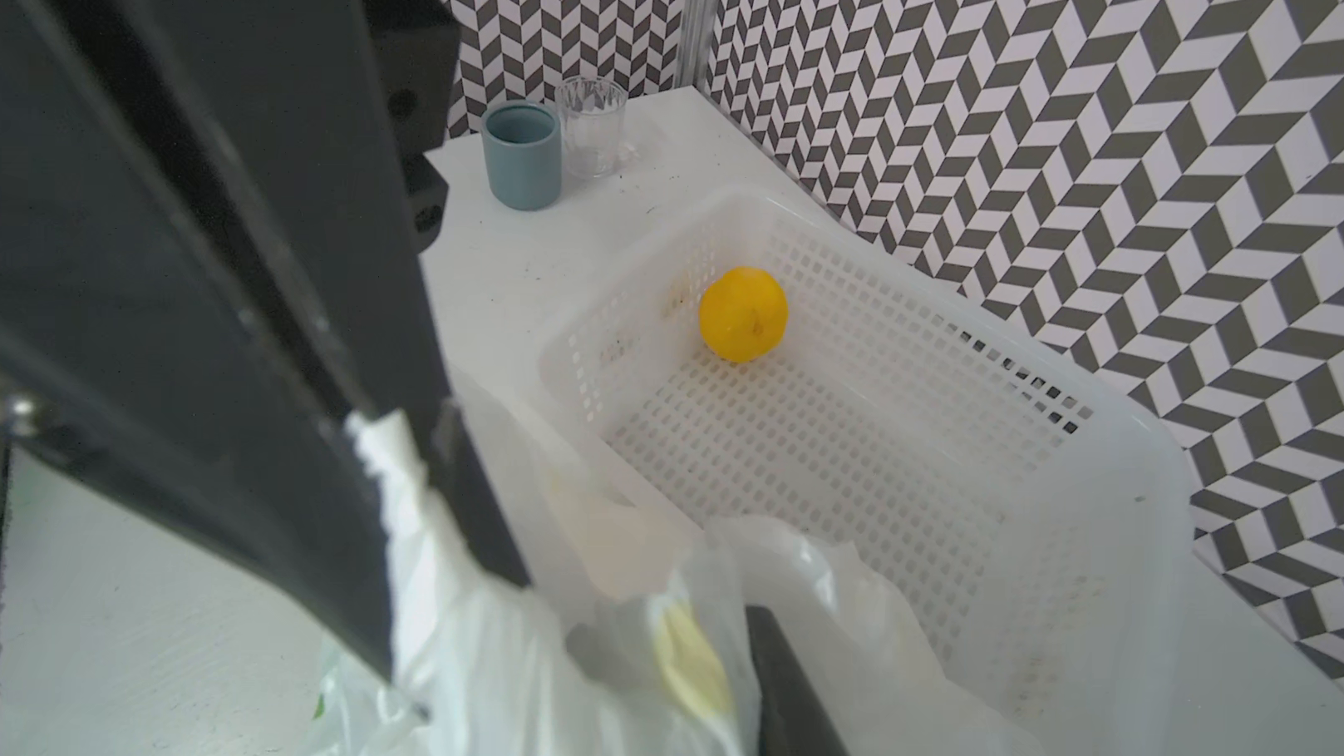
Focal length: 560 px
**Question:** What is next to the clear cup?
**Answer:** A blue-grey cup is next to the clear cup.

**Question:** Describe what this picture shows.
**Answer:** A dark gripper holds a thin white plastic bag by a white perforated basket with a round yellow object in it, while two cups stand on a white surface near a black, white and grey patterned wall.

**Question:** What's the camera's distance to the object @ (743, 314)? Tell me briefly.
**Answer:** 44.7 cm from the camera.

